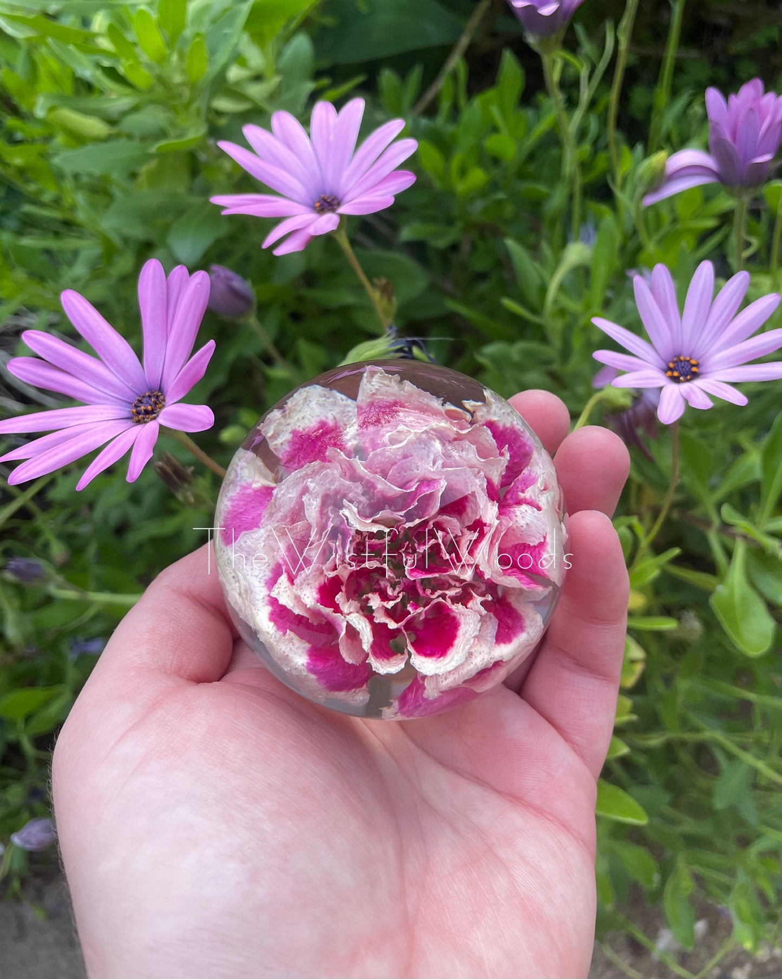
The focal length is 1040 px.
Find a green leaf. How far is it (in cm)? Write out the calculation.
Position in the image: (743, 608)
Edges: (736, 541), (756, 655)
Apparent span = √((756 − 736)² + (655 − 541)²) = 116 px
Actual span ≈ 3.1 cm
Distance = focal length × actual span / apparent span = 1040 × 3.1 / 116 = 27.8 cm
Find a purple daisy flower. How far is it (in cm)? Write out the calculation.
Position in the image: (319, 171)
Edges: (211, 201), (417, 146)
Apparent span = √((417 − 211)² + (201 − 146)²) = 213 px
Actual span ≈ 5.5 cm
Distance = focal length × actual span / apparent span = 1040 × 5.5 / 213 = 26.9 cm
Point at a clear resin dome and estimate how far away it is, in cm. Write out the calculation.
Position in the image: (392, 539)
Edges: (388, 360), (394, 716)
Apparent span = √((394 − 388)² + (716 − 360)²) = 356 px
Actual span ≈ 7.8 cm
Distance = focal length × actual span / apparent span = 1040 × 7.8 / 356 = 22.8 cm
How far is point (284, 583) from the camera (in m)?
0.225
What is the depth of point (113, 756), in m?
0.236
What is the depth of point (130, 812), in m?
0.230
